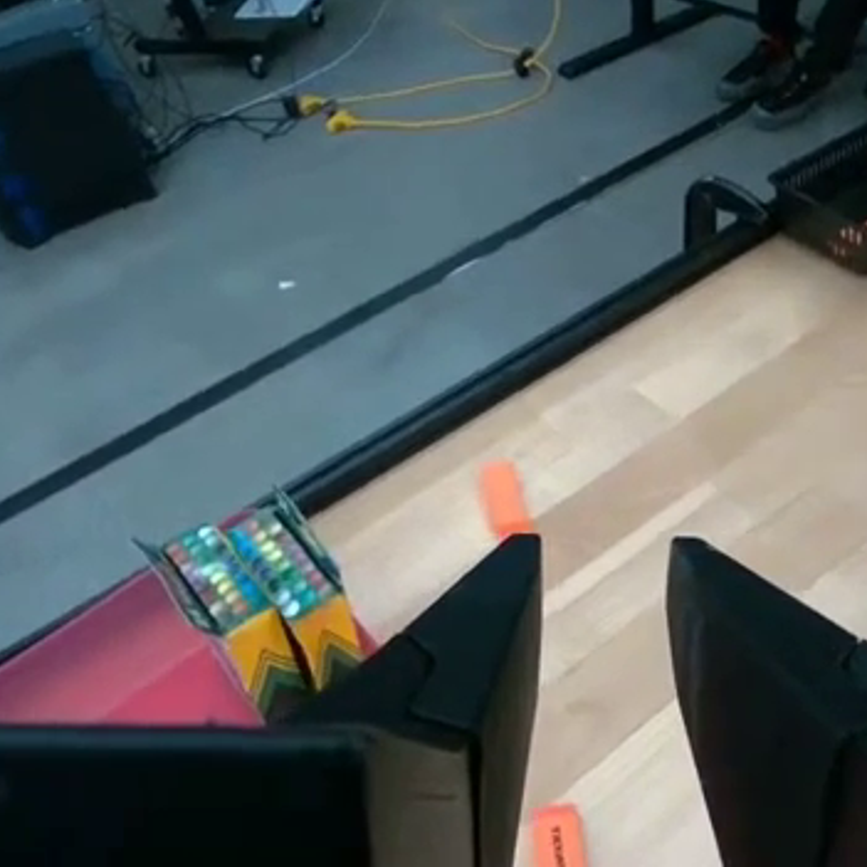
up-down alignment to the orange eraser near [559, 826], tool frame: 25 cm down
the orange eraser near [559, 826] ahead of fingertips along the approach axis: 19 cm
